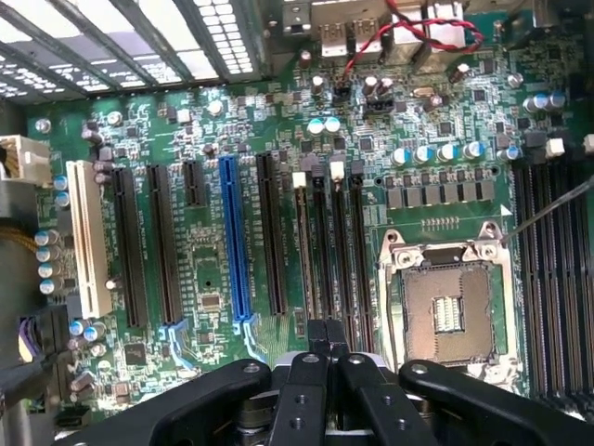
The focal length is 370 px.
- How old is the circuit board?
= Can't tell from the photo.
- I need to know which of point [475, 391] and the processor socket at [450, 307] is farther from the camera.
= processor socket at [450, 307]
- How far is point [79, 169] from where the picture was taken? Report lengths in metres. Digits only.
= 0.194
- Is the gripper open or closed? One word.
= Closed
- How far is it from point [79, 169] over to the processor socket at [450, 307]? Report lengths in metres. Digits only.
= 0.218
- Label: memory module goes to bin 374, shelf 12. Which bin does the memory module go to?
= The memory module goes to bin 374.
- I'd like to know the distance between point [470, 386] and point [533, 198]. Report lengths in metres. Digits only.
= 0.155
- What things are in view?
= Green motherboard, slots, processor socket, capacitors, wires, metal case, black gripper.
